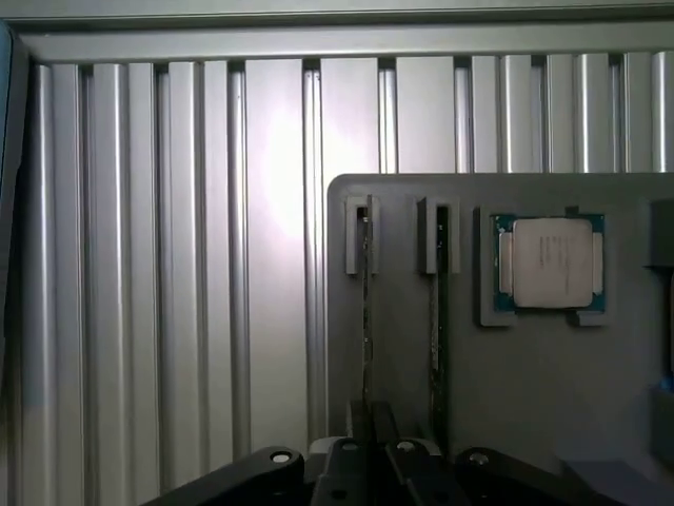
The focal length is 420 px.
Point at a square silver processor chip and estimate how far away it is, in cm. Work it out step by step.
Pixel: (553, 258)
Edge pixels: (553, 218), (553, 308)
Size in the image = 308 − 218 = 90 px
True size ≈ 4.2 cm
Depth = focal length × true size / size in the image = 420 × 4.2 / 90 = 19.6 cm
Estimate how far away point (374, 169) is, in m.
0.22
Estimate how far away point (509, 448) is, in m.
0.21
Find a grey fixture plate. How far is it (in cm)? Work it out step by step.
Pixel: (543, 387)
Edge pixels: (327, 307), (665, 324)
Size in the image = √((665 − 327)² + (324 − 307)²) = 338 px
True size ≈ 17.0 cm
Depth = focal length × true size / size in the image = 420 × 17.0 / 338 = 21.1 cm
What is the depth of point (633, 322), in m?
0.21
